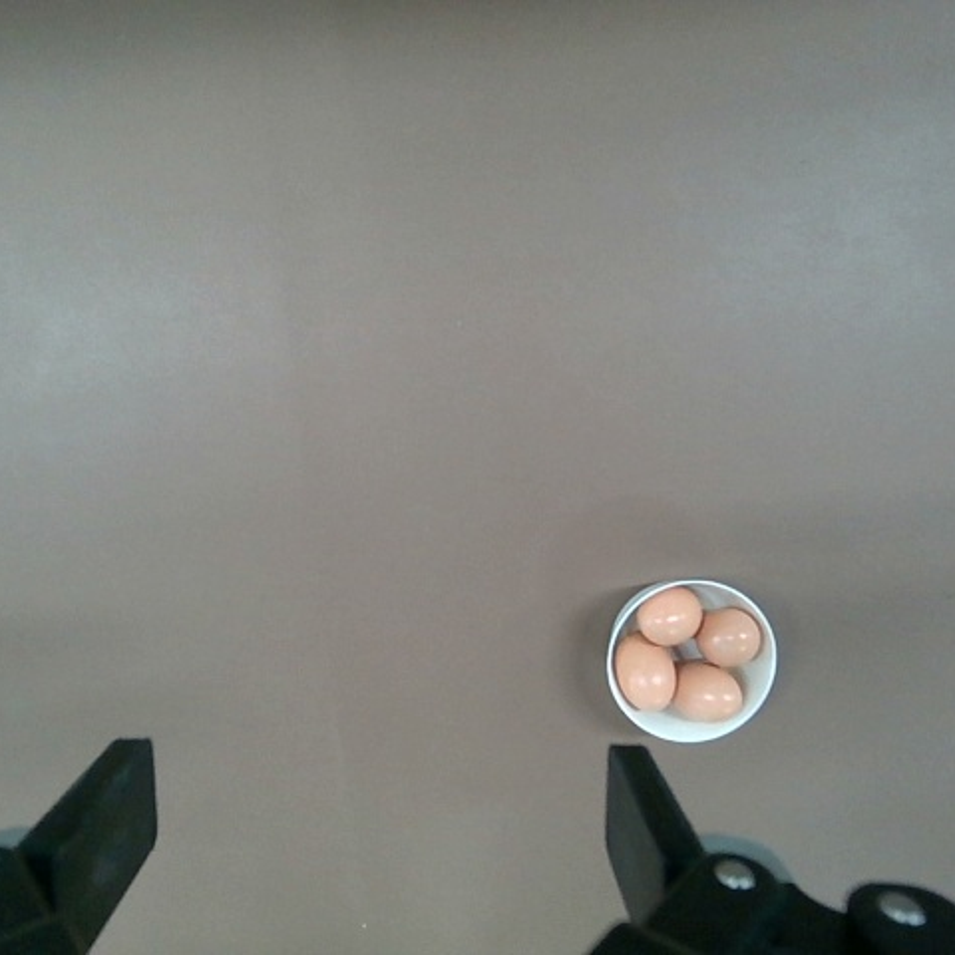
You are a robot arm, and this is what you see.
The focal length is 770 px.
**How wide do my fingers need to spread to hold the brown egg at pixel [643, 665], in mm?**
41 millimetres

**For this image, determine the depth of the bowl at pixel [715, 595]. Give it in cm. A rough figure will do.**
55 centimetres

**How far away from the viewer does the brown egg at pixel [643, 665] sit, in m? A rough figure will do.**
0.54 metres

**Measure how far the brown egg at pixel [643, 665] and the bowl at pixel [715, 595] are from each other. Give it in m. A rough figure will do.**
0.07 metres

